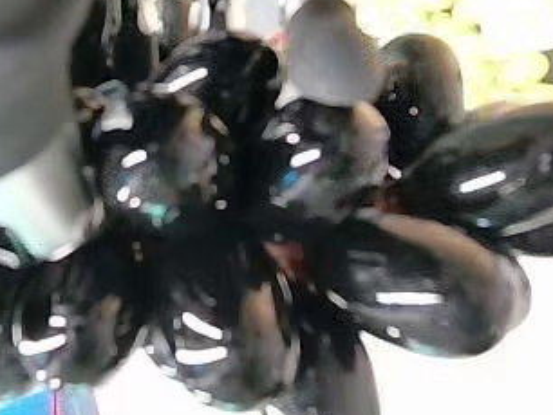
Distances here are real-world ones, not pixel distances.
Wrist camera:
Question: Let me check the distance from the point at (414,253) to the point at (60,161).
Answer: The actual distance between the point at (414,253) and the point at (60,161) is close to 6.0 cm.

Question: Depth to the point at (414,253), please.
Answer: The point at (414,253) lies at roughly 10.4 cm from the camera.

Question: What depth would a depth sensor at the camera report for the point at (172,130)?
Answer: By my estimate, the point at (172,130) is 9.7 cm from the camera.

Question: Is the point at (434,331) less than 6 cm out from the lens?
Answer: No

